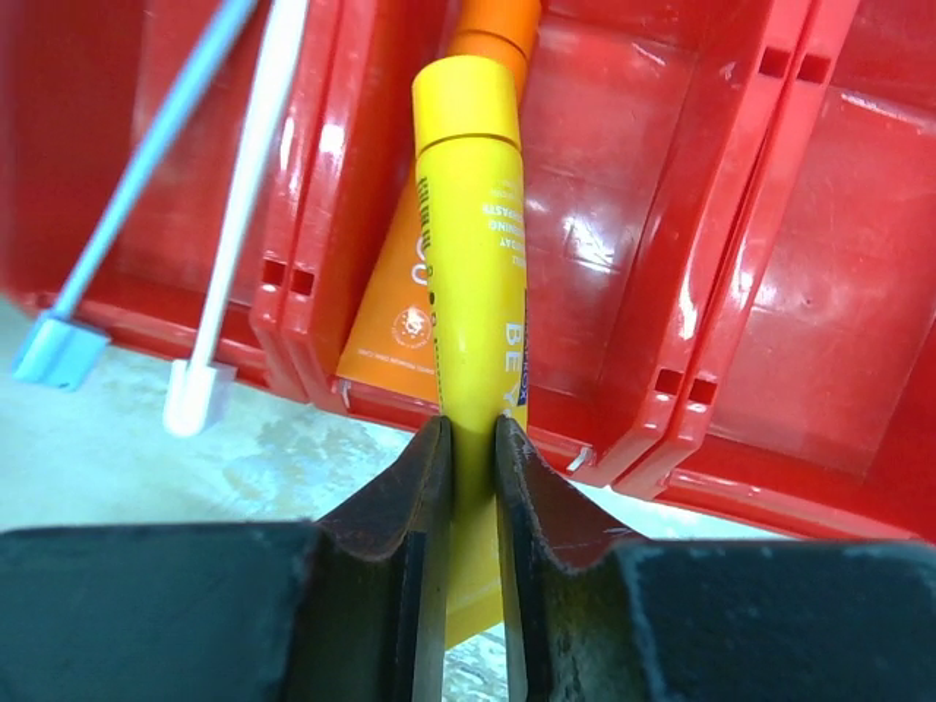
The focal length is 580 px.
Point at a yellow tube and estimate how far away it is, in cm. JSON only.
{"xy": [470, 167], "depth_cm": 14.5}
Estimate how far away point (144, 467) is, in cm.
27.8
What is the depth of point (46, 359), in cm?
21.0
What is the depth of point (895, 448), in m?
0.223
